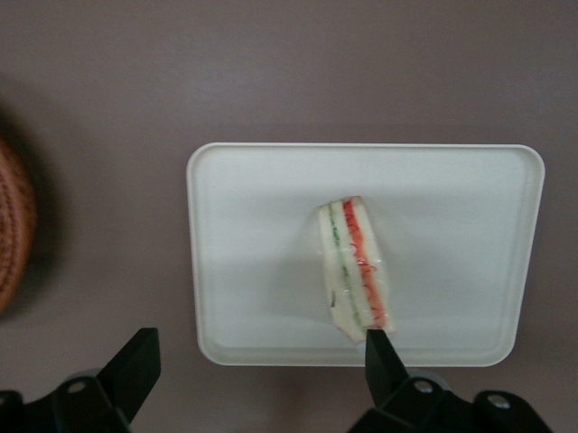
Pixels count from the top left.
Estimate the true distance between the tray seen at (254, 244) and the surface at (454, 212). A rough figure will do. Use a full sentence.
The segment joining the tray seen at (254, 244) and the surface at (454, 212) has a length of 23 cm.

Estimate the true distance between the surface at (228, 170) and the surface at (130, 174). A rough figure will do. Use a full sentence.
The segment joining the surface at (228, 170) and the surface at (130, 174) has a length of 11 cm.

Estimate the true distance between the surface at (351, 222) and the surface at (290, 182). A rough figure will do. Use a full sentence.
The segment joining the surface at (351, 222) and the surface at (290, 182) has a length of 8 cm.

